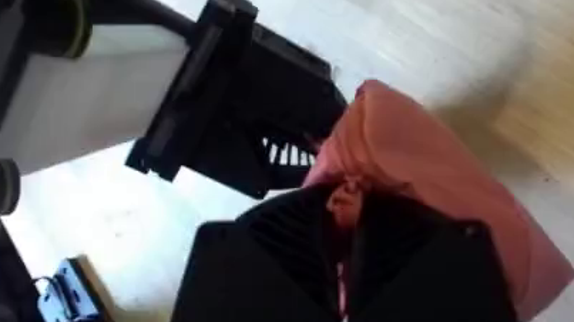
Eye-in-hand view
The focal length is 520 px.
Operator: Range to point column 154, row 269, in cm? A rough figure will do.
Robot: 50 centimeters.
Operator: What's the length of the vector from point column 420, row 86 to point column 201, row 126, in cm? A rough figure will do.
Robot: 18 centimeters.
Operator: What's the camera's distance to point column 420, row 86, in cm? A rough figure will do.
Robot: 36 centimeters.
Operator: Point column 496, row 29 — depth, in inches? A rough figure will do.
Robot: 13 inches.
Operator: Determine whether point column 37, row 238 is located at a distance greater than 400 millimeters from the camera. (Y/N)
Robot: Y.
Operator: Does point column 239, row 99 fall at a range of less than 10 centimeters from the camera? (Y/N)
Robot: N.
